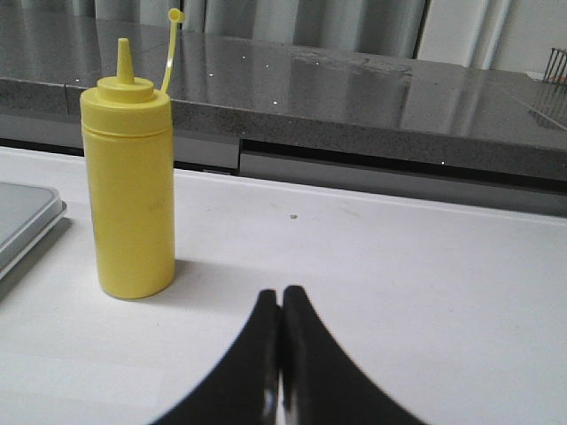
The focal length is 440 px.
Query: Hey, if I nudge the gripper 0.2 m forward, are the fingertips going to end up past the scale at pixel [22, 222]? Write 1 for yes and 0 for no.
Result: 0
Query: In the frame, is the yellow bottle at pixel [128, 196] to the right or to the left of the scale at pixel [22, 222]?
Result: Right
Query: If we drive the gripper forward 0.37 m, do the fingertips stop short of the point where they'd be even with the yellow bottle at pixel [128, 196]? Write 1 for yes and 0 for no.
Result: 0
